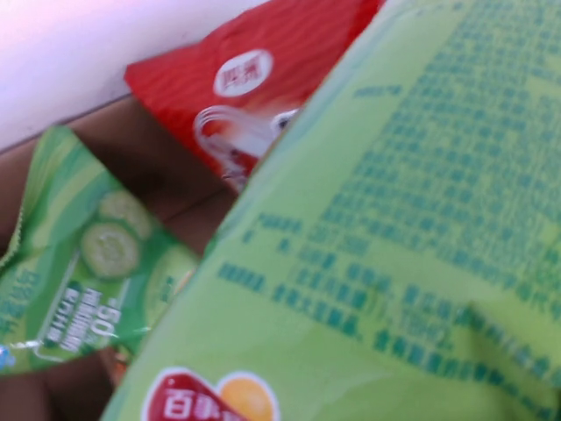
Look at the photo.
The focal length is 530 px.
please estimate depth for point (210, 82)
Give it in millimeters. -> 297 mm
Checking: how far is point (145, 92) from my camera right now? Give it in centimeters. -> 30.3 cm
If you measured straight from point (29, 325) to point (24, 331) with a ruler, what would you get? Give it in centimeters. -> 0.3 cm
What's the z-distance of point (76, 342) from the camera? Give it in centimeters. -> 24.8 cm
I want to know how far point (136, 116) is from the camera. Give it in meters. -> 0.320 m
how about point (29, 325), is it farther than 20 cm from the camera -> yes
